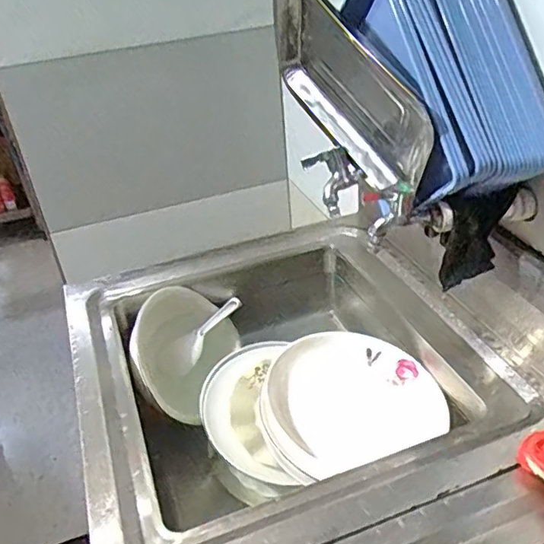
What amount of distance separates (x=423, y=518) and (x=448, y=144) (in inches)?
15.25

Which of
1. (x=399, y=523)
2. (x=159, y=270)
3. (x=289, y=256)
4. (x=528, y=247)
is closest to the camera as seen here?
(x=399, y=523)

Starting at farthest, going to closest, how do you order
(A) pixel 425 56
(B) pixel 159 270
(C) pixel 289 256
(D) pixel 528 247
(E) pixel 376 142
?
(C) pixel 289 256 → (B) pixel 159 270 → (E) pixel 376 142 → (D) pixel 528 247 → (A) pixel 425 56

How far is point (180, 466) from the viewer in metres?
0.776

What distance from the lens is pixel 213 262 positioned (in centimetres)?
98.5

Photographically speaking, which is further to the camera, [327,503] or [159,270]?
[159,270]

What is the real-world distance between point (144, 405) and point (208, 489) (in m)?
0.144

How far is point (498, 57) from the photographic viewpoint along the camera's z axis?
2.152 ft

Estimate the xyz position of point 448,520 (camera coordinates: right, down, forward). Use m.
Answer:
(0.177, 0.249, 0.566)

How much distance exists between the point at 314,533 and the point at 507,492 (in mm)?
206

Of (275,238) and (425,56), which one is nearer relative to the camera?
(425,56)

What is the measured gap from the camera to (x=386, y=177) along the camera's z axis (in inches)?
30.71

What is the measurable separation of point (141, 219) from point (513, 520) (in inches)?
45.19

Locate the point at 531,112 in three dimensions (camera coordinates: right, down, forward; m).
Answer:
(0.291, -0.179, 0.635)

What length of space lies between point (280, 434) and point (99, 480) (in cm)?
24.0

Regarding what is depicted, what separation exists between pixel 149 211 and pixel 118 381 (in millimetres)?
768

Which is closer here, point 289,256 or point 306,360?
point 306,360

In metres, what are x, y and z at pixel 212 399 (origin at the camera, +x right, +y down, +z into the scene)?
(-0.088, 0.189, 0.833)

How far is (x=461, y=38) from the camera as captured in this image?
653 millimetres

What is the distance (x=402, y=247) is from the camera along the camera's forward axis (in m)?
0.963

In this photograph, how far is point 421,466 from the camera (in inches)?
24.44

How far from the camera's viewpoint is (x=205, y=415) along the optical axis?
0.809 meters

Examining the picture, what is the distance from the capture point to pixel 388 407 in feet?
2.631
